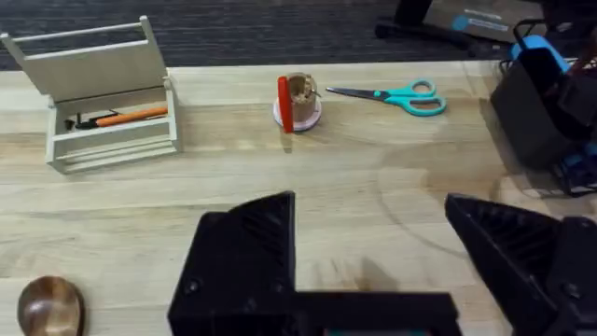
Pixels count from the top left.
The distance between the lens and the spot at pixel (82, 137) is 19.9 inches.
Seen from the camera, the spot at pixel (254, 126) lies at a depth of 22.4 inches.
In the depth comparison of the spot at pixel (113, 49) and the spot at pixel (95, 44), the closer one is the spot at pixel (113, 49).
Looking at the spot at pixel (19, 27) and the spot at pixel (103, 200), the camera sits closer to the spot at pixel (103, 200).
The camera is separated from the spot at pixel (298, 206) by 20.0 inches.
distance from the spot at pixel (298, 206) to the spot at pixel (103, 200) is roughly 11.4 inches
